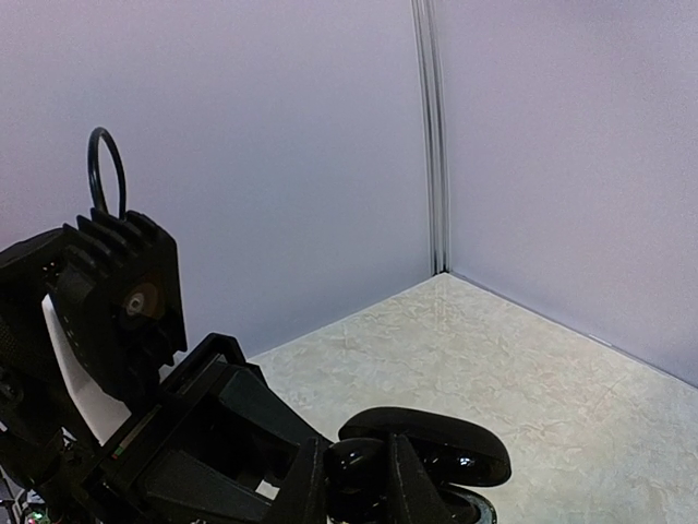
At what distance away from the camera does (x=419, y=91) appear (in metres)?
0.672

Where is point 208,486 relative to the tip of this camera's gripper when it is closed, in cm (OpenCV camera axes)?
(-4.8, 2.2, 0.8)

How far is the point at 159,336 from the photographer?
10.3 centimetres

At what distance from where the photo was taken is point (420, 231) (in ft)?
2.552

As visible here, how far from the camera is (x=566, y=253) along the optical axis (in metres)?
0.534

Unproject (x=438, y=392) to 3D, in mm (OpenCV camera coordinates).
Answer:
(118, 175, 465)

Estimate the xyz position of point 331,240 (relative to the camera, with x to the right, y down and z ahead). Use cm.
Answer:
(-3.5, -3.5, 66.6)

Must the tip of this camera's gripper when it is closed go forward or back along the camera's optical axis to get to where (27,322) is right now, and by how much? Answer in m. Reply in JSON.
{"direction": "forward", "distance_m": 0.035}

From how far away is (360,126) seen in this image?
628mm

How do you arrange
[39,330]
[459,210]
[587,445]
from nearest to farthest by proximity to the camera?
1. [39,330]
2. [587,445]
3. [459,210]

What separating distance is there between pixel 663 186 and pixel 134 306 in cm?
55.1

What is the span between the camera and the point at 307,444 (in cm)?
8.5

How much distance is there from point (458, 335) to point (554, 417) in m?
0.216

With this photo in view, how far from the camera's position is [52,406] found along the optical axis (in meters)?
0.161

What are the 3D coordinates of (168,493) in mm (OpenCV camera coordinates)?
(-61, 78, 97)

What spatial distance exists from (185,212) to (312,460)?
509 mm

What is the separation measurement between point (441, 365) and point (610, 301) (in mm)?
288

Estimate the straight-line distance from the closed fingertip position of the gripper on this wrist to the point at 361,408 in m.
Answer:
0.390

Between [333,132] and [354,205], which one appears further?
[354,205]

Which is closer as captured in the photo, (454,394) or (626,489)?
(626,489)

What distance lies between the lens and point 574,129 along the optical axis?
455mm

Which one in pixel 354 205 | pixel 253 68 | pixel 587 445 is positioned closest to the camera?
pixel 587 445

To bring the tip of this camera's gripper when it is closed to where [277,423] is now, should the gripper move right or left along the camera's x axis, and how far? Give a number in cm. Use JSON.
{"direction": "left", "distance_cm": 2.8}

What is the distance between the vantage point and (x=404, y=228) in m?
0.752

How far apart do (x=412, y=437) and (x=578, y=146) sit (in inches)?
20.81

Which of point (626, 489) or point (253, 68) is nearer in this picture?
point (626, 489)

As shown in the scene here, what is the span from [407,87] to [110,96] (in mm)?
516
